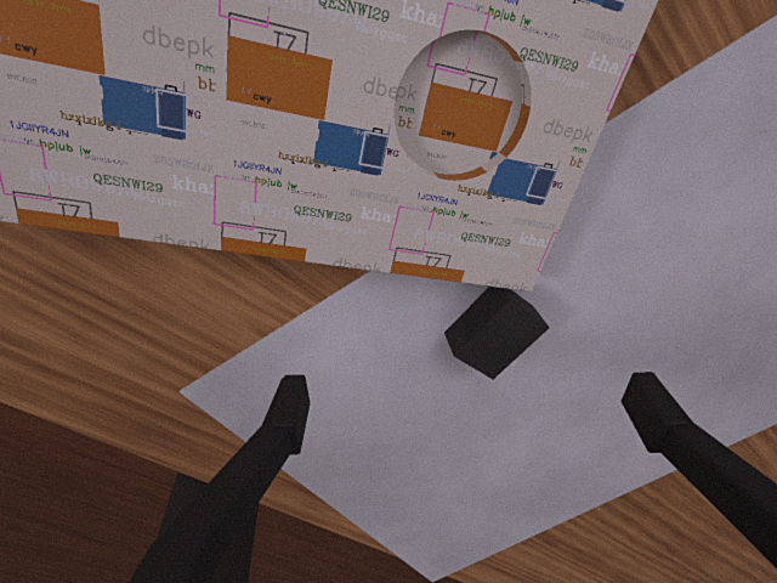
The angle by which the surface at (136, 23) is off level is 0 degrees.
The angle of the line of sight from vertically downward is 32 degrees.
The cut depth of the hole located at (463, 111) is 8 mm.
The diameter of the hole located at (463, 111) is 46 mm.
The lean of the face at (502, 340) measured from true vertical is 90 degrees.
